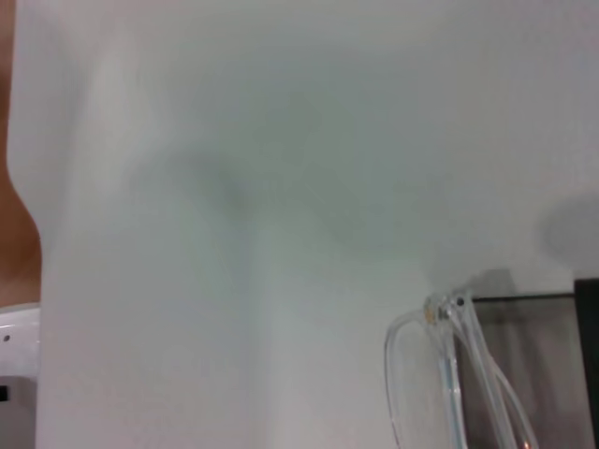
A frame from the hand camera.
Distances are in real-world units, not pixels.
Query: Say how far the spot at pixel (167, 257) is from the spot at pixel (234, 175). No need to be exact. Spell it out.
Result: six centimetres
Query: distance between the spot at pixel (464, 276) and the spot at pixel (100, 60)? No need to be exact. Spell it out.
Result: twenty-three centimetres
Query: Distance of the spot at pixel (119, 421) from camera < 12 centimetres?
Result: no
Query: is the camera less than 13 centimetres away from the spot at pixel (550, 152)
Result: no
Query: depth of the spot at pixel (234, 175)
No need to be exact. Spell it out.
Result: thirty centimetres
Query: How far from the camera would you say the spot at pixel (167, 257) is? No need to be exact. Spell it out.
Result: thirty centimetres
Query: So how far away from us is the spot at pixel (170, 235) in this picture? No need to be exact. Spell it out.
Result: thirty centimetres
